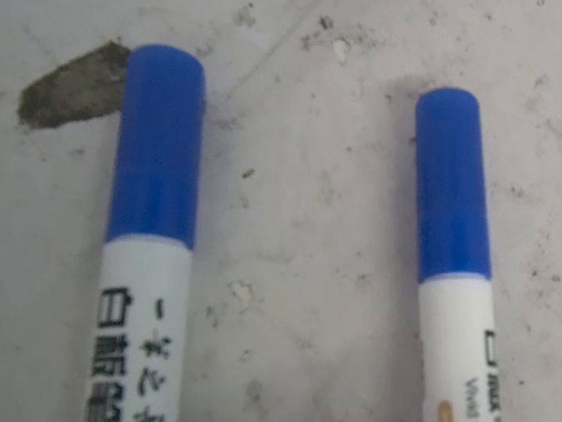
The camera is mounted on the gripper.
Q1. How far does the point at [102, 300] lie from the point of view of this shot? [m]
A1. 0.103

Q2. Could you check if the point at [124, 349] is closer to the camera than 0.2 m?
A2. Yes

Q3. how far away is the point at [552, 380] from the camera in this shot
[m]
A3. 0.100

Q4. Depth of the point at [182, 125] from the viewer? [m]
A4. 0.113

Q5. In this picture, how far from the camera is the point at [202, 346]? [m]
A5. 0.111

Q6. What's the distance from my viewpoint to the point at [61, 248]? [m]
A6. 0.120

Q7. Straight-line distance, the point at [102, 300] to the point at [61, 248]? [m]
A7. 0.021

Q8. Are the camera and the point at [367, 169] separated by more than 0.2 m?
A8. No

